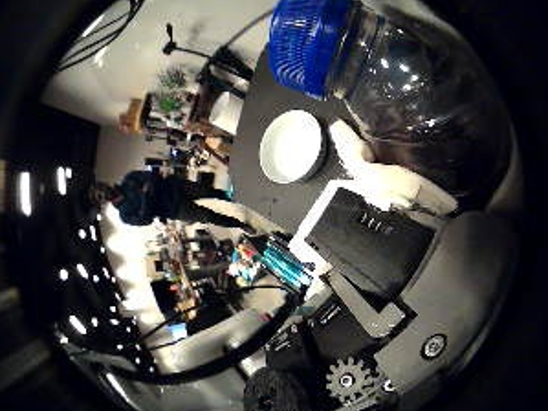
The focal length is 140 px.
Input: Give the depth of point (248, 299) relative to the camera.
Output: around 2.18 meters
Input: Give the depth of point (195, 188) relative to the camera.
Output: around 1.35 meters
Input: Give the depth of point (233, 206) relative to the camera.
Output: around 2.28 meters
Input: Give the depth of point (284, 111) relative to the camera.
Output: around 0.44 meters
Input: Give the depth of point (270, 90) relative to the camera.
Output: around 0.49 meters
